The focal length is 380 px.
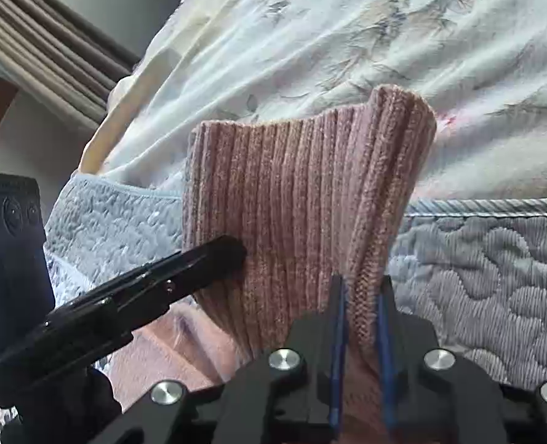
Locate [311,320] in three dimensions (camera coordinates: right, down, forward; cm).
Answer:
(0.9, 2.6, 9.8)

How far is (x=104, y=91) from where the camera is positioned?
3.869 feet

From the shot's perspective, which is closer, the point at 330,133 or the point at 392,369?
the point at 392,369

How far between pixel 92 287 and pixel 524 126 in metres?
0.519

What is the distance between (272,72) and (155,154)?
0.206 m

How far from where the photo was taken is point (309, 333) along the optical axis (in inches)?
3.67

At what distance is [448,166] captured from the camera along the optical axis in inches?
8.35

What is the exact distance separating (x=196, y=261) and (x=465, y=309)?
0.136m

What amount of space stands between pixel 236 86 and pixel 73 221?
41.7 centimetres

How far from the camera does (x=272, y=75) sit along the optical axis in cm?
37.1

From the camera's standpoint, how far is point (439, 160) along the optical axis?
0.218 meters

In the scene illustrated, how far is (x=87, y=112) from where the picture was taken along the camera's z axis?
114.8 cm

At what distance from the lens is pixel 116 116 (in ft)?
2.173

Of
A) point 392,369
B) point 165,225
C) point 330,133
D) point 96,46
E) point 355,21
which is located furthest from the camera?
point 96,46

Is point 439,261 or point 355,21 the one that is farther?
point 355,21

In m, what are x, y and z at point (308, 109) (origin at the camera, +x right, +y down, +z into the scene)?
(0.028, -0.095, 0.307)

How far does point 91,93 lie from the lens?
1162 millimetres

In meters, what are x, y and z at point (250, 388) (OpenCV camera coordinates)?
(-0.006, 0.034, 0.072)

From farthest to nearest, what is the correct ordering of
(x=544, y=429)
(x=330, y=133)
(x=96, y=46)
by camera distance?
(x=96, y=46) > (x=330, y=133) > (x=544, y=429)

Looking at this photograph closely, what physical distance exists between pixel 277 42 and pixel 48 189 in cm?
114.5

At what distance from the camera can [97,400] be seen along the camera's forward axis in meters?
0.181

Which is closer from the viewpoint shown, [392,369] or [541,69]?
[392,369]

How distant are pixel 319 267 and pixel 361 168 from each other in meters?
0.044
